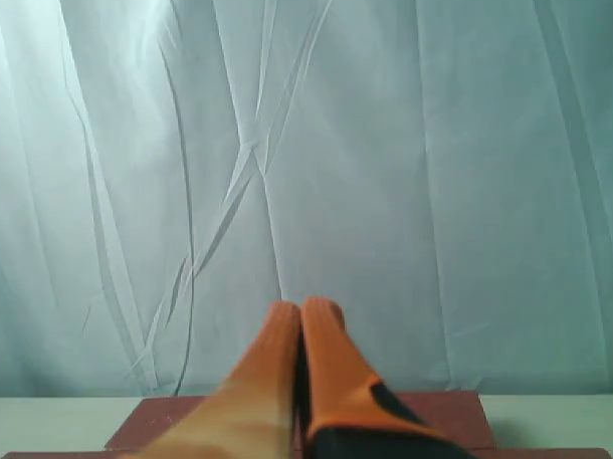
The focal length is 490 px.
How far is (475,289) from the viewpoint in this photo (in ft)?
2.393

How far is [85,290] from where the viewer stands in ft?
2.856

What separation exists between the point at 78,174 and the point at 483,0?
26.21 inches

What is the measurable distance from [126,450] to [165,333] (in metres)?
0.245

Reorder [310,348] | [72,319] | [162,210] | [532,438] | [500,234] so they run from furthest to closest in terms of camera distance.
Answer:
[72,319]
[162,210]
[500,234]
[532,438]
[310,348]

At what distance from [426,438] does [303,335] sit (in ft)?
0.115

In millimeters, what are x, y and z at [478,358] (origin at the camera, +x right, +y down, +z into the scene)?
(256, 191, 752)

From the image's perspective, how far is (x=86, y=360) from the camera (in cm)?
90.2

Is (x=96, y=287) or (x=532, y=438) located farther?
(x=96, y=287)

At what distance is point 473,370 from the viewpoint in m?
0.758

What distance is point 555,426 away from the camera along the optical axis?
65.4cm

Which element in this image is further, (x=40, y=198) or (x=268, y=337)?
(x=40, y=198)

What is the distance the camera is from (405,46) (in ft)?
2.187

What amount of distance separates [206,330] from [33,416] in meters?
0.315

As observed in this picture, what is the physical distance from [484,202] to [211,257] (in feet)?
1.403

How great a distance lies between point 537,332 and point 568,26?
1.371 feet

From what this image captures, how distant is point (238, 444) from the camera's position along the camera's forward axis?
2.50 inches

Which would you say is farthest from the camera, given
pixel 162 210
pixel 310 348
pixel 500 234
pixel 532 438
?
pixel 162 210

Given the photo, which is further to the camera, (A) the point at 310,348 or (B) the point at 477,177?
(B) the point at 477,177

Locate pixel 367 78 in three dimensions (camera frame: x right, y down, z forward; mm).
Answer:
(85, -212, 687)

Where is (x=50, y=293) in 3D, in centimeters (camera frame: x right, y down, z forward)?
(-45.0, 11.3, 88.5)

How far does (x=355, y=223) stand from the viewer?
29.18 inches

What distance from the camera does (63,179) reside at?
0.827 m
